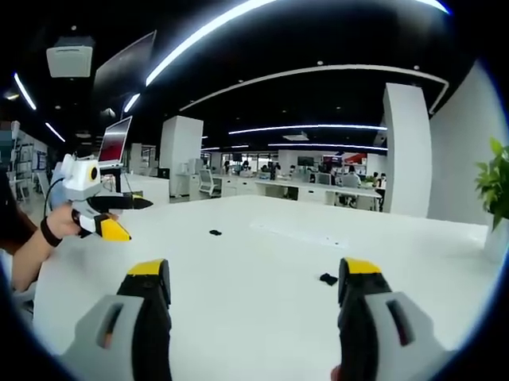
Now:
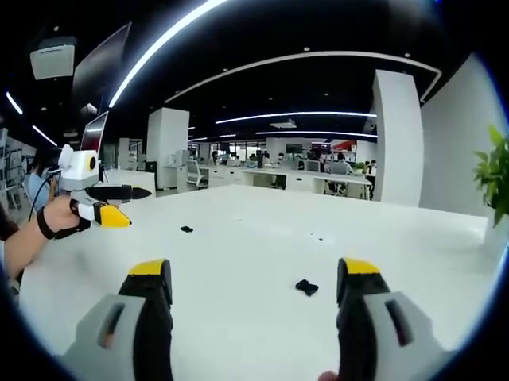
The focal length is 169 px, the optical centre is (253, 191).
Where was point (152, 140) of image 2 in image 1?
[165, 148]
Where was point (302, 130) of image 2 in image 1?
[314, 143]
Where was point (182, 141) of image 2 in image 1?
[195, 150]
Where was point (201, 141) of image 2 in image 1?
[213, 151]
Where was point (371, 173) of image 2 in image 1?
[380, 186]
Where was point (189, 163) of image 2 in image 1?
[202, 172]
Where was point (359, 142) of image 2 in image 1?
[369, 155]
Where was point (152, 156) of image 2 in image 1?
[165, 163]
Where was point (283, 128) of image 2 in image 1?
[295, 140]
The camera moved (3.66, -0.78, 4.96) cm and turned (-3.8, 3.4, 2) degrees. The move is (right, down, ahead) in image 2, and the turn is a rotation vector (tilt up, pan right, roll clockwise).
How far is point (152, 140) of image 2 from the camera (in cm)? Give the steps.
In image 1: (165, 148)
Lens distortion: too large to triangulate
Depth ≈ 436.2 cm
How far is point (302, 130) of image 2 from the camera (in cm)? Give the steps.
In image 1: (314, 143)
Lens distortion: small
With the camera's turn undone = (314, 143) rotated by (3.8, -3.4, -2) degrees = (302, 130)
Disparity in x = 302 − 302 = 0 px, too small to triangulate
Depth ≈ 481.0 cm
